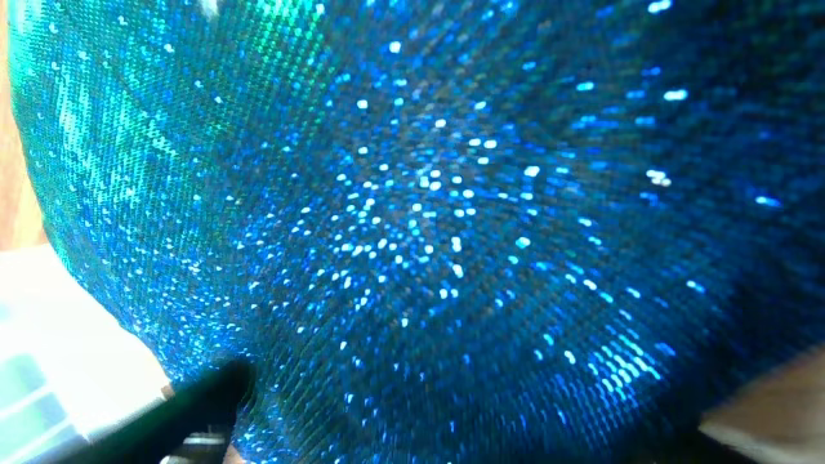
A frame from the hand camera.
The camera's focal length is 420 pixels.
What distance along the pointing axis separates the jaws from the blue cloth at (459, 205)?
0.6 centimetres.
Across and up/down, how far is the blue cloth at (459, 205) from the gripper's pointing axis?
Right by 1.0 centimetres, up by 4.1 centimetres.
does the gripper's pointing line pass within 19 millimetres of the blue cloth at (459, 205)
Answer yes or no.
No.
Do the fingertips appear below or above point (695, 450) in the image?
Above.
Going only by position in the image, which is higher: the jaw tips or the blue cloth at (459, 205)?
The blue cloth at (459, 205).
